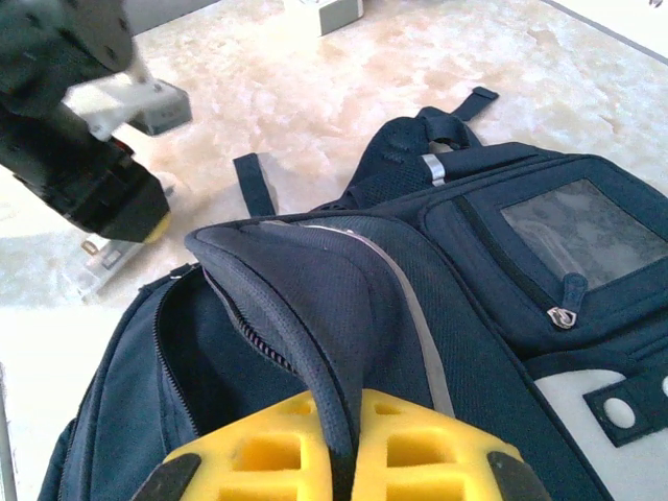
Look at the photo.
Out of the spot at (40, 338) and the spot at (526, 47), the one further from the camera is the spot at (526, 47).
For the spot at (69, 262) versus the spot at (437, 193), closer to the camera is the spot at (437, 193).
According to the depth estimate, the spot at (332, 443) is 7 centimeters from the camera.
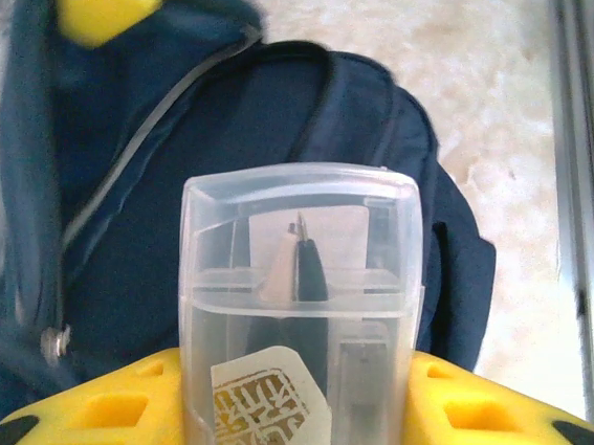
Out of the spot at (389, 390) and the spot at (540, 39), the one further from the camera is the spot at (540, 39).
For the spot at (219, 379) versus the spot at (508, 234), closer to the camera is the spot at (219, 379).
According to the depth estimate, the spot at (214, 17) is 20 centimeters from the camera.
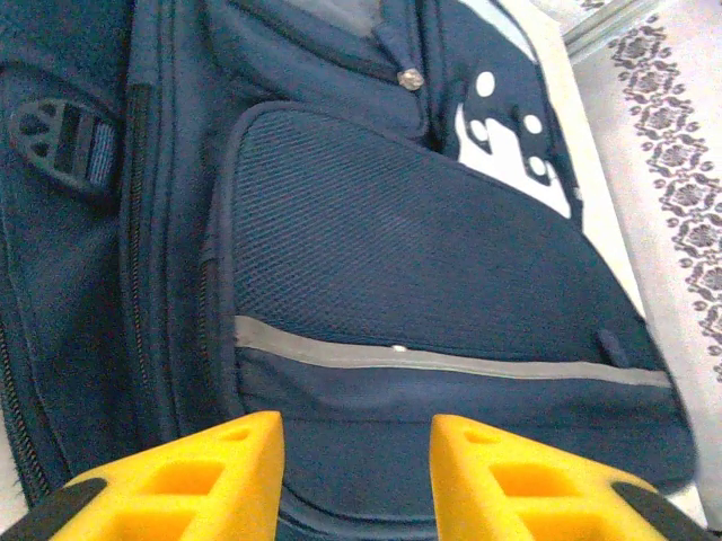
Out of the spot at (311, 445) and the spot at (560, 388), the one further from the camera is the spot at (560, 388).
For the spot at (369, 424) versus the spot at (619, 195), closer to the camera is the spot at (369, 424).
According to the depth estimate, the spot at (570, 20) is 68 centimeters from the camera.
